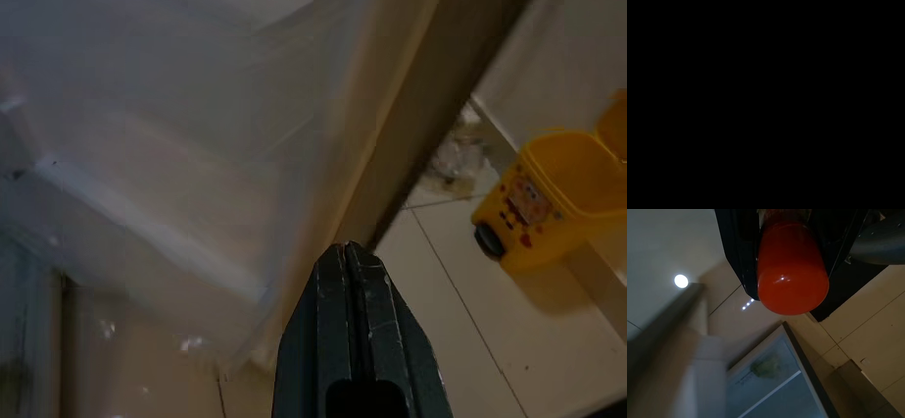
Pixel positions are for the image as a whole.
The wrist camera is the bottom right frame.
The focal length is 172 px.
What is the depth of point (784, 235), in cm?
6.3
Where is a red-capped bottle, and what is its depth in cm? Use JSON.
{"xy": [792, 274], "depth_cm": 5.7}
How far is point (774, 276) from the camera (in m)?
0.059
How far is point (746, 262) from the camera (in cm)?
7.0
